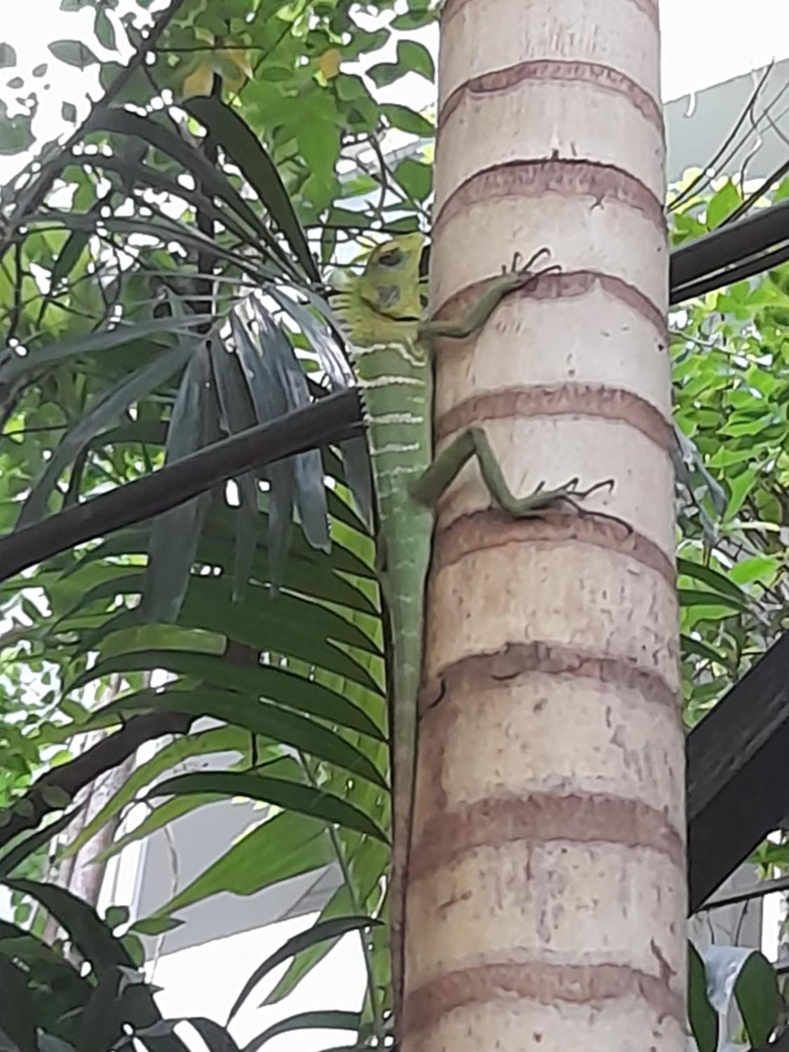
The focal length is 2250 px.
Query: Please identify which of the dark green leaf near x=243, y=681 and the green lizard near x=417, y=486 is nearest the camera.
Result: The green lizard
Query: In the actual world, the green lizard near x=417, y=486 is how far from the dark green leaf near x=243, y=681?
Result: 29.7 cm
